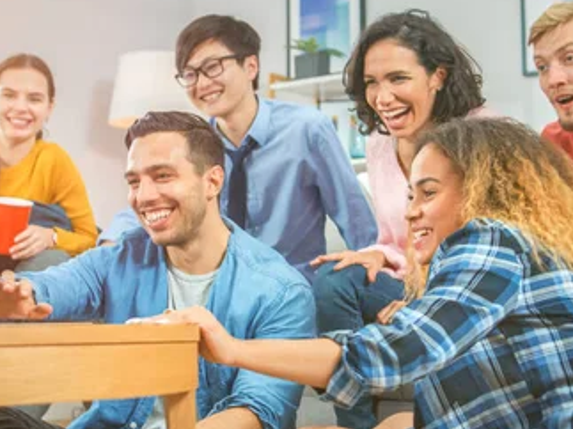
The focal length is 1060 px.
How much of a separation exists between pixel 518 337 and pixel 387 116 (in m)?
1.12

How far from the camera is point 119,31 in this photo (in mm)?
5134

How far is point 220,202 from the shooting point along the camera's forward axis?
247 centimetres

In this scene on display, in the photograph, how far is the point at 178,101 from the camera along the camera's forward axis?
4.57m

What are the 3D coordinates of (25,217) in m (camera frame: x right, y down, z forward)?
(-0.55, 0.01, 2.23)

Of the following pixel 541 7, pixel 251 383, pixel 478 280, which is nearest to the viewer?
pixel 478 280

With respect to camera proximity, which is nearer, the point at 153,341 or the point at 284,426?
the point at 153,341

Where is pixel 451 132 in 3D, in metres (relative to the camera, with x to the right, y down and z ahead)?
(0.21, -0.10, 1.34)

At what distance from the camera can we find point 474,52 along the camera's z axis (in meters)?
4.70

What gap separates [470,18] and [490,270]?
12.2 feet

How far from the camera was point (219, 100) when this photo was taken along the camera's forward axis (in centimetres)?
249

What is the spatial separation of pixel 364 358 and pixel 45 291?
828 mm

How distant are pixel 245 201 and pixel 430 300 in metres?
1.32

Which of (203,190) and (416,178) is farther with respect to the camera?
(203,190)

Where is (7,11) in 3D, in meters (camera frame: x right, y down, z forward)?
(-1.21, -0.88, 4.59)

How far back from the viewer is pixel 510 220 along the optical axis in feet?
4.08

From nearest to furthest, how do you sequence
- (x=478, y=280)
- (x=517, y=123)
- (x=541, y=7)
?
(x=478, y=280) → (x=517, y=123) → (x=541, y=7)

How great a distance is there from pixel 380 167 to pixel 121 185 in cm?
286

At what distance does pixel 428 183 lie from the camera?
52.5 inches

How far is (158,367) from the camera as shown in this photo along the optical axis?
1.18 meters

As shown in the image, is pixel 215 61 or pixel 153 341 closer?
pixel 153 341

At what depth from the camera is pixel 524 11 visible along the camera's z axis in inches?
179

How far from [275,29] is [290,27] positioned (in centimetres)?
11
